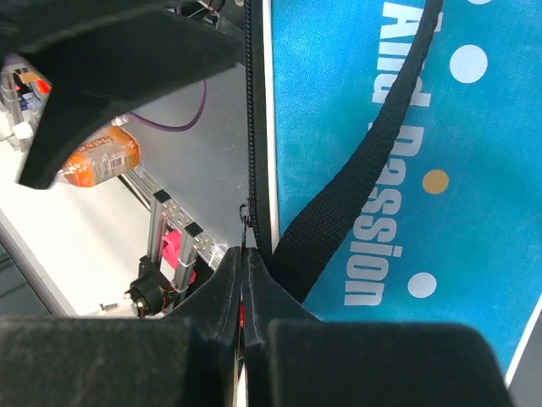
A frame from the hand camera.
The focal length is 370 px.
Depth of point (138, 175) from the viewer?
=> Approximately 33.6in.
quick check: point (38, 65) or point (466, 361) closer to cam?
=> It's point (466, 361).
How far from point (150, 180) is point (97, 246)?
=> Close to 64.6in.
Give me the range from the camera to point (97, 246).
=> It's about 87.5in away.
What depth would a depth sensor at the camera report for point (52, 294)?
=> The depth is 77.1in.
